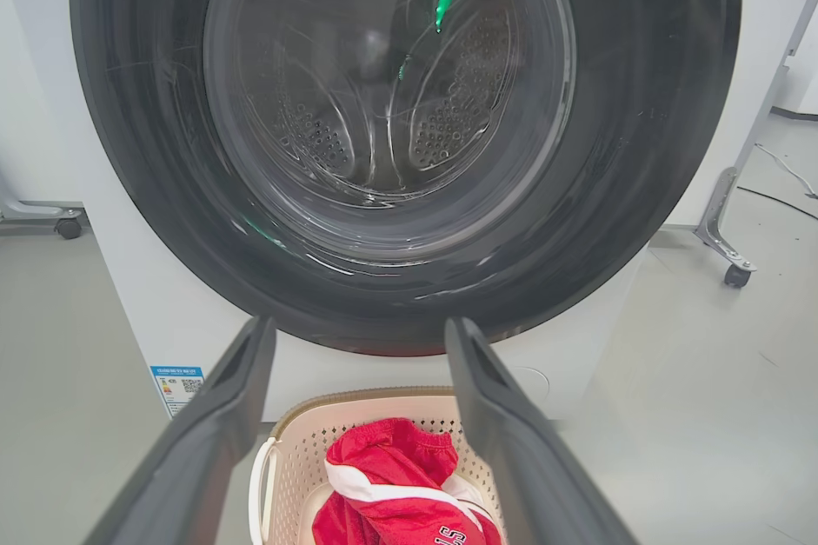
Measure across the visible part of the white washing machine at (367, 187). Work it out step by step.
Actual size ≈ 52.0 cm
Edge pixels: (82, 187), (685, 187)
Size in pixels = 685 - 82 = 603 px
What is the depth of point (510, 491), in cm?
6.8
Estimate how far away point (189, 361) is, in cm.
53.0
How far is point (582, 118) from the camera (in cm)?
34.5
